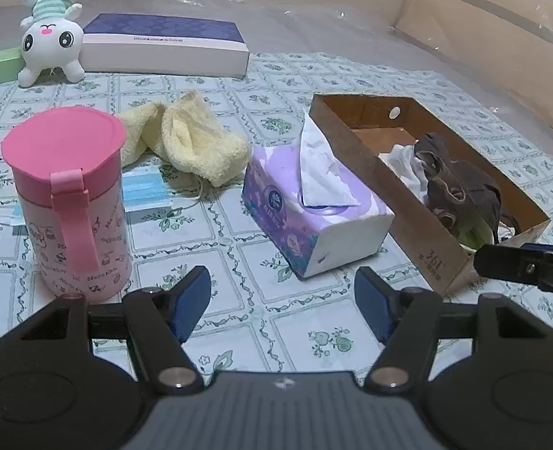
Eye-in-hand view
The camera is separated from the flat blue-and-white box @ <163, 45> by 58 centimetres.
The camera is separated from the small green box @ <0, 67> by 47 centimetres.
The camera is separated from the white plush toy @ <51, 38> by 46 centimetres.
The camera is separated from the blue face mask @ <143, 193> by 38 centimetres.
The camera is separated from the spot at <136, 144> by 39 centimetres.
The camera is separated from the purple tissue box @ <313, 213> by 31 centimetres.
